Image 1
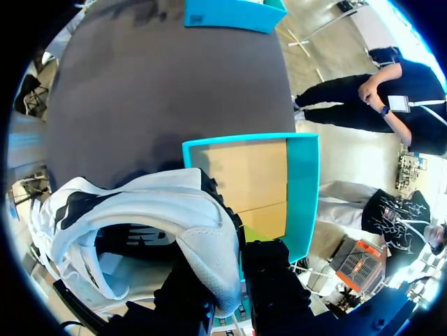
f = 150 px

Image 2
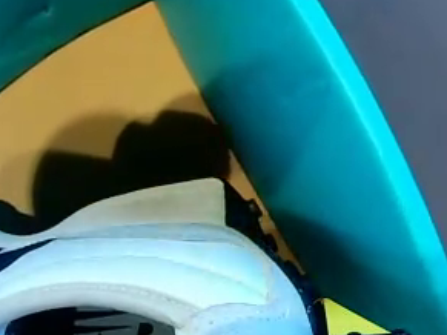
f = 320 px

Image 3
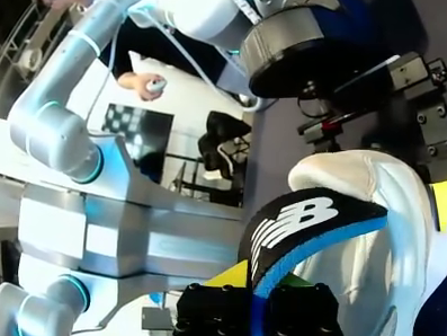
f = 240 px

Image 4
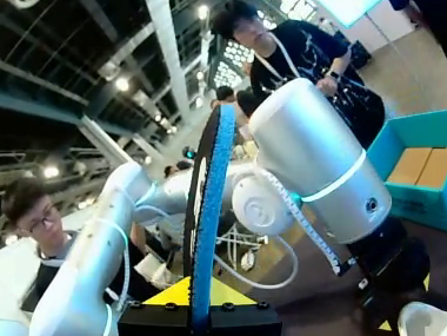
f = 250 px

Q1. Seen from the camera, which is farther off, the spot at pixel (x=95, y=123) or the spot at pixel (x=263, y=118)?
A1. spot at pixel (x=95, y=123)

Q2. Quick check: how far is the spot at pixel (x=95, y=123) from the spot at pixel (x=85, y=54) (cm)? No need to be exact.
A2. 198

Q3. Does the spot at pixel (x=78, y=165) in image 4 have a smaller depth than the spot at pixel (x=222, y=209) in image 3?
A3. No

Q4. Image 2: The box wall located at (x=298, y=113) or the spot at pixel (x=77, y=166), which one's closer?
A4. box wall located at (x=298, y=113)

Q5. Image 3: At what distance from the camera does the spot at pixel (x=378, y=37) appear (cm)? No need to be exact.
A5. 11

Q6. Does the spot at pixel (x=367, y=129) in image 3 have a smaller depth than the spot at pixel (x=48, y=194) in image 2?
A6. No

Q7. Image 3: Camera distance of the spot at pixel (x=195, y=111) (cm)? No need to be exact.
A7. 311

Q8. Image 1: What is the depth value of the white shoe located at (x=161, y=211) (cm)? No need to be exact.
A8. 7

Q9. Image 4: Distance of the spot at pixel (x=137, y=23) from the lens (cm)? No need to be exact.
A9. 487

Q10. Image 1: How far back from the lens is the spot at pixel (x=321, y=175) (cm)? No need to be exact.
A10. 156

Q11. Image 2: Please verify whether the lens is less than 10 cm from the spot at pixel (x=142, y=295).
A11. Yes

